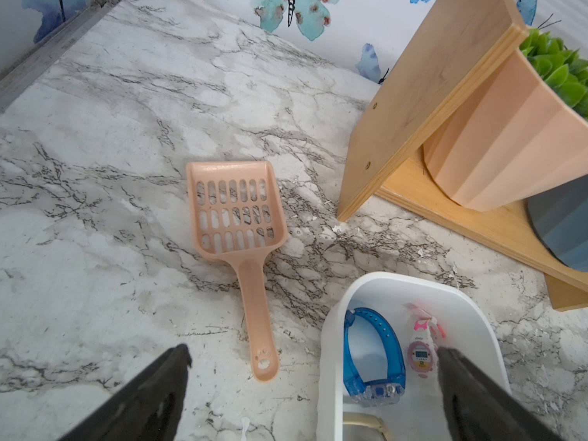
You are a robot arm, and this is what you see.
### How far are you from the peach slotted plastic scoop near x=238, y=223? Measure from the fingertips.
19.7 centimetres

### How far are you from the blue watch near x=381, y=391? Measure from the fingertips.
15.5 centimetres

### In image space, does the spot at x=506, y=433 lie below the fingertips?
yes

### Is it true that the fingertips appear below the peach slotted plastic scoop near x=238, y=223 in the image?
yes

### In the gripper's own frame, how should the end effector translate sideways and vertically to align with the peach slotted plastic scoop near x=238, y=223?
left by 7.5 centimetres / down by 4.5 centimetres

